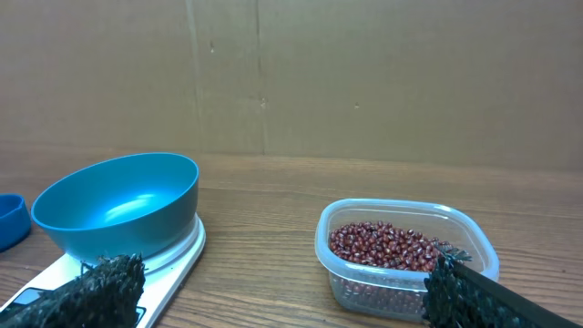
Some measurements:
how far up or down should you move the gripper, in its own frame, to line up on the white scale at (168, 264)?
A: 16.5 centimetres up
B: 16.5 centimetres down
B: 16.5 centimetres down
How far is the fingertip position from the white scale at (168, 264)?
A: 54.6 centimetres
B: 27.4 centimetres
B: 27.4 centimetres
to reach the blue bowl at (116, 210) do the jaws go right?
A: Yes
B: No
B: No
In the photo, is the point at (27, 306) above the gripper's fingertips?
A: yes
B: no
B: no
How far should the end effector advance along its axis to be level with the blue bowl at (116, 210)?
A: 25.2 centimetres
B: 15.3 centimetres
A: 25.2 centimetres
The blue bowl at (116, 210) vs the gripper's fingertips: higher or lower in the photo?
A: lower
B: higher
B: higher
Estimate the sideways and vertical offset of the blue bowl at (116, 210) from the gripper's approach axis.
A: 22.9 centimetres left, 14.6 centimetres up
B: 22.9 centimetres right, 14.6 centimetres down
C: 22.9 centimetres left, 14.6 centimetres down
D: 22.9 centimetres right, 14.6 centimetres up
C: 22.9 centimetres left, 14.6 centimetres down
